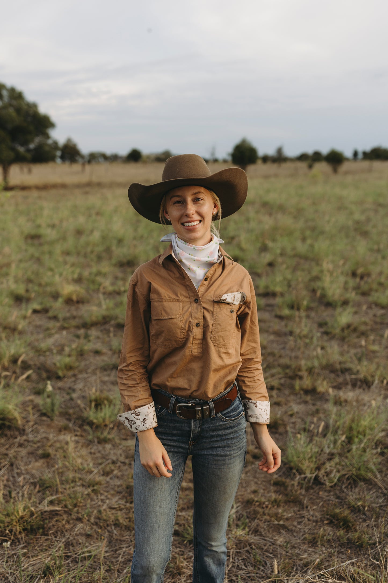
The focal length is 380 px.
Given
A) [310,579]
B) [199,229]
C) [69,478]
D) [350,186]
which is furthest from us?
[350,186]

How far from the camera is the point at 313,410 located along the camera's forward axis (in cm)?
340

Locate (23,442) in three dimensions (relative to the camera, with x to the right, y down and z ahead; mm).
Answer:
(-1315, 1163, 2965)

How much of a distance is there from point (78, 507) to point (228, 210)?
2.05 m

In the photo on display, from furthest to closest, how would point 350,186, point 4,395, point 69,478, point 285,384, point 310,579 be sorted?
point 350,186 > point 285,384 > point 4,395 > point 69,478 > point 310,579

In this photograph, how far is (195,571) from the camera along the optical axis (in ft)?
5.73

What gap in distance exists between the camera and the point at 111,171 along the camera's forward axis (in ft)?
122

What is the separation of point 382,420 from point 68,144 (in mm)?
40653

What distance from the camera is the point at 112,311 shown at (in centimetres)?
523

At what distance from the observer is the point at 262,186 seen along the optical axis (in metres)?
17.0

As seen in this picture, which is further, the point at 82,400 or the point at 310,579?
the point at 82,400

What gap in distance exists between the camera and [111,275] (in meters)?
6.55

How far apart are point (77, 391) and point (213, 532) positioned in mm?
2339

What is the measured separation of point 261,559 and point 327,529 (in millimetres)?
459

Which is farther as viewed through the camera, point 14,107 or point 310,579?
point 14,107

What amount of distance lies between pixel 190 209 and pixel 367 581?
6.53 feet

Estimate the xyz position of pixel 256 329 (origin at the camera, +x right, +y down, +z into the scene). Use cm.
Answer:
(28, 18, 176)

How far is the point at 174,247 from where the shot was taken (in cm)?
162

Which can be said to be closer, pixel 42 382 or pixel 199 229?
pixel 199 229

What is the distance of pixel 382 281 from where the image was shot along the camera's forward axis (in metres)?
6.20

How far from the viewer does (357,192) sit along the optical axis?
1459 cm

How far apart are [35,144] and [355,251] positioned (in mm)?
21933

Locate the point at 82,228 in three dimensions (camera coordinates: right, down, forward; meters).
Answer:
(-2.66, -1.50, 9.18)
